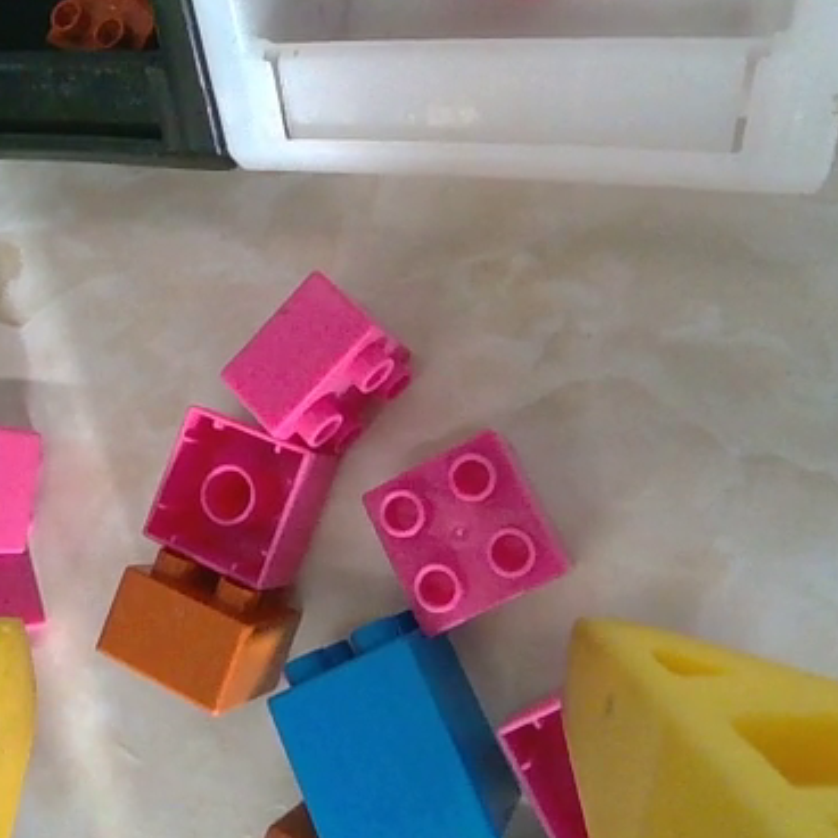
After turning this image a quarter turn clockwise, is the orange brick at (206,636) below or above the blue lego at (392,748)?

above

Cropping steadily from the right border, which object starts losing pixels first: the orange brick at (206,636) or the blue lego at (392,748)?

the blue lego

